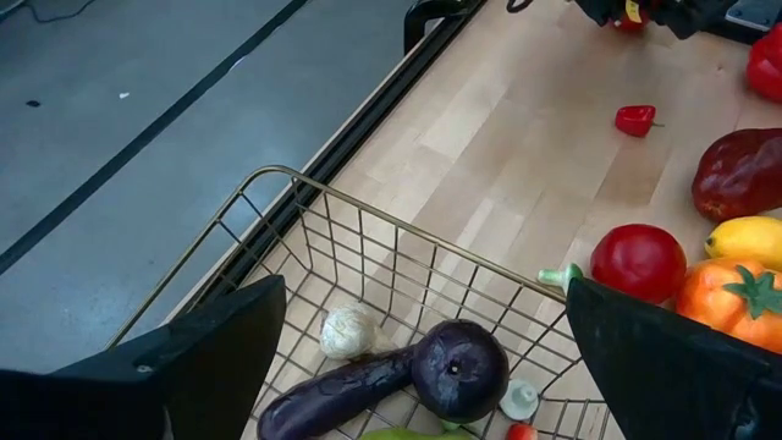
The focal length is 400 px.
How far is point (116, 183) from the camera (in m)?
1.486
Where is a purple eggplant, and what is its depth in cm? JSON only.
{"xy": [354, 385], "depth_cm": 29.5}
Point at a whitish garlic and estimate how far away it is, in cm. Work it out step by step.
Position in the image: (347, 328)
Edges: (319, 339), (379, 323)
Size in the image = √((379 - 319)² + (339 - 323)²) = 62 px
Actual size ≈ 5.1 cm
Depth = focal length × actual size / size in the image = 400 × 5.1 / 62 = 32.9 cm
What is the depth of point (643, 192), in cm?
40.0
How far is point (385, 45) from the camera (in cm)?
172.8
